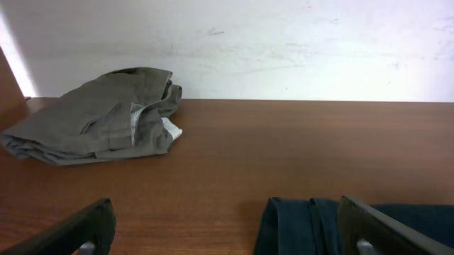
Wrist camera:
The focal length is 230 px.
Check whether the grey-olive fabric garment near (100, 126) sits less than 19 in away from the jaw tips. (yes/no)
Yes

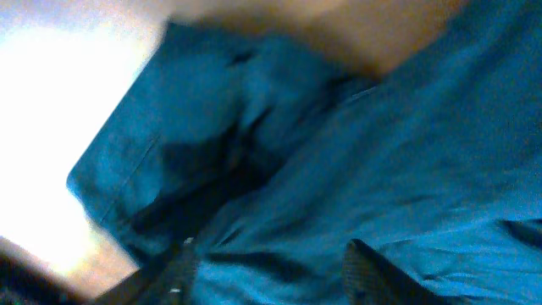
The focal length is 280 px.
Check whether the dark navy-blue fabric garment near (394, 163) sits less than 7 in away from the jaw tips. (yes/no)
Yes

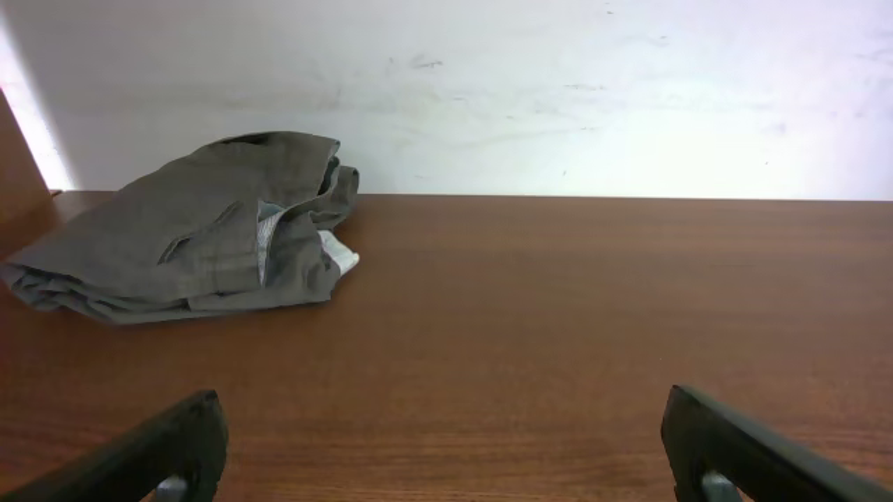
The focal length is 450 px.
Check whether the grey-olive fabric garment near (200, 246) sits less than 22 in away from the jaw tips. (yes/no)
Yes

